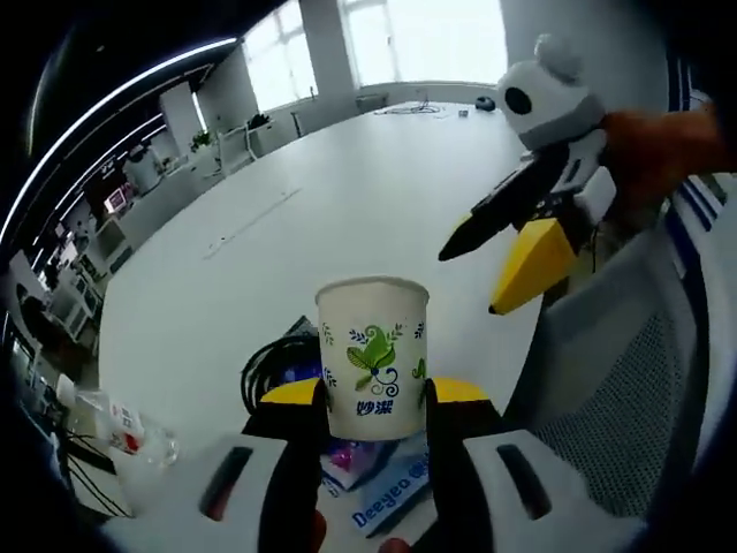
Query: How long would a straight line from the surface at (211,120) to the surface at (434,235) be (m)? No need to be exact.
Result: The segment joining the surface at (211,120) and the surface at (434,235) has a length of 6.86 metres.
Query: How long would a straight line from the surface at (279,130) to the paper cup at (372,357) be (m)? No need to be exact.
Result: The segment joining the surface at (279,130) and the paper cup at (372,357) has a length of 3.76 metres.
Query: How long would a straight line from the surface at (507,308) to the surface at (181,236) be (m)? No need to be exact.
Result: The segment joining the surface at (507,308) and the surface at (181,236) has a length of 0.82 metres.
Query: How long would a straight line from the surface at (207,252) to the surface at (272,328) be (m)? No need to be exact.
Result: The segment joining the surface at (207,252) and the surface at (272,328) has a length of 0.32 metres.
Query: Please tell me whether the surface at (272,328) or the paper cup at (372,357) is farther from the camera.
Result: Of the surface at (272,328) and the paper cup at (372,357), the one sitting further away is the surface at (272,328).
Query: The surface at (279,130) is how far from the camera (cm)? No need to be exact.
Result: Along the camera's viewing axis, the surface at (279,130) is 288 centimetres out.
